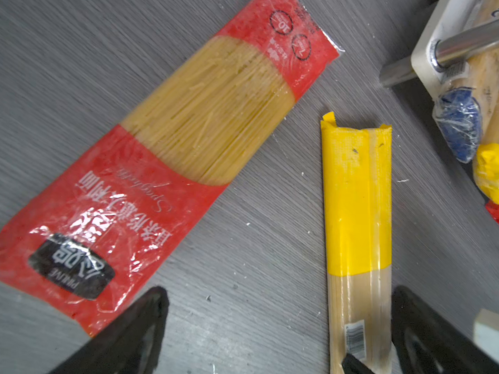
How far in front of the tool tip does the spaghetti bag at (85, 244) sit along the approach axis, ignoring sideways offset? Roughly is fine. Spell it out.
four centimetres
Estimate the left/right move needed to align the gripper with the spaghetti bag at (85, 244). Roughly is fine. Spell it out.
eleven centimetres to the left
